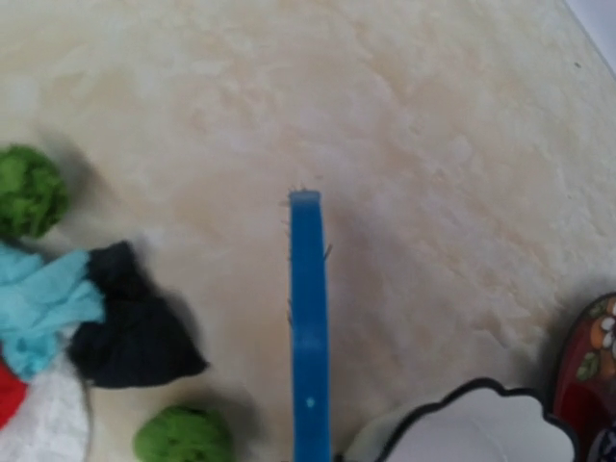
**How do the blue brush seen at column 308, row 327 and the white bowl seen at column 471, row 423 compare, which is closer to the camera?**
The blue brush

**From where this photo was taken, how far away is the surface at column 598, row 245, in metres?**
About 0.306 m

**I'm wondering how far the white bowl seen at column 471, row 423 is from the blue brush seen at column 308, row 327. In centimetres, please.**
About 16.1 cm

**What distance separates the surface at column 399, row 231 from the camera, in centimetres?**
About 23.7 cm

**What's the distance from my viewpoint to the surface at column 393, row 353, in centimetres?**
About 22.3 cm

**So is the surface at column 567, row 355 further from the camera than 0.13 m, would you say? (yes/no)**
Yes

